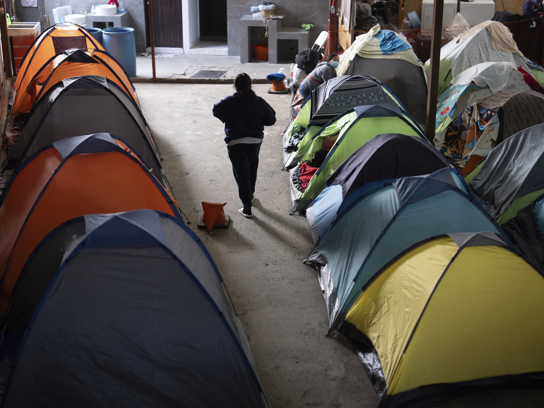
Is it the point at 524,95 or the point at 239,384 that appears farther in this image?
the point at 524,95

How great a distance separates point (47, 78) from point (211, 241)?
14.4 feet

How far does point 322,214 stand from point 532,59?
9.22 m

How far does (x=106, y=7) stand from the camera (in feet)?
41.8

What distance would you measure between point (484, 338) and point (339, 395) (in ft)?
3.42

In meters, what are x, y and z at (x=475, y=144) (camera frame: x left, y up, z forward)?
(-2.63, 0.77, 6.93)

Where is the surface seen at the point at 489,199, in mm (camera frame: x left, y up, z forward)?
(-2369, 50, 5865)

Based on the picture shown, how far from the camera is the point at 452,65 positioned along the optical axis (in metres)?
9.10

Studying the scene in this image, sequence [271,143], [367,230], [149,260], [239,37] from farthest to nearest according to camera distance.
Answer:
[239,37] > [271,143] > [367,230] > [149,260]

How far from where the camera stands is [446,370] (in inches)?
139

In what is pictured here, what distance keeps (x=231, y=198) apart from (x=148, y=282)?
10.6 ft

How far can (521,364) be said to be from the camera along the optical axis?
362 cm

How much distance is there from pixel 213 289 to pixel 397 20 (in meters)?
11.3

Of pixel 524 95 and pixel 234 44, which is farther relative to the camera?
pixel 234 44

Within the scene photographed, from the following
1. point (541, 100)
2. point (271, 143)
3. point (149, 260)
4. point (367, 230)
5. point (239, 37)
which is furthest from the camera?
point (239, 37)

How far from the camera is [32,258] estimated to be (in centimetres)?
381

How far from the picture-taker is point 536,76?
9107mm

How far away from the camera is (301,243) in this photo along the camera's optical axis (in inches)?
218

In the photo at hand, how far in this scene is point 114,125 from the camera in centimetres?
678

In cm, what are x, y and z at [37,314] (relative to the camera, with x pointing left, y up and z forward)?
(141, -66, 318)

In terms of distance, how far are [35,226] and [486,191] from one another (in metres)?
4.61

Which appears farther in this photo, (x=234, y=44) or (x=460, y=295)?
(x=234, y=44)

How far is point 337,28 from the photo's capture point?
11.8m
